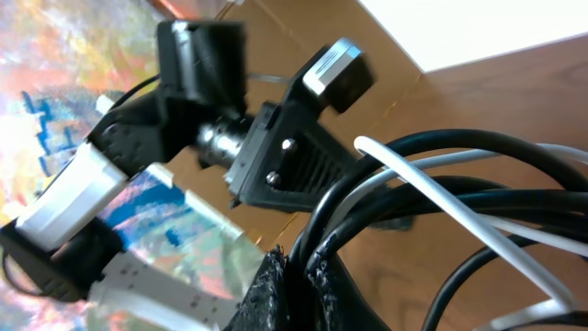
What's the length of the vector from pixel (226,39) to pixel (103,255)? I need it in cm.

~32.1 cm

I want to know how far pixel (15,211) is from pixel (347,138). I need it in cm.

approx 104.2 cm

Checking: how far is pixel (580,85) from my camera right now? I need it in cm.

Looks like 44.9 cm.

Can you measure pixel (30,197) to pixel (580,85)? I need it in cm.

Around 131.0 cm, point to point.

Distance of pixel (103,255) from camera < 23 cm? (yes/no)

no

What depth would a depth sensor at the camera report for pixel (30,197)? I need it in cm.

Somewhere near 88.1 cm.

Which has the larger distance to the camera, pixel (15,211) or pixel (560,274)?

Pixel (15,211), it's more distant.

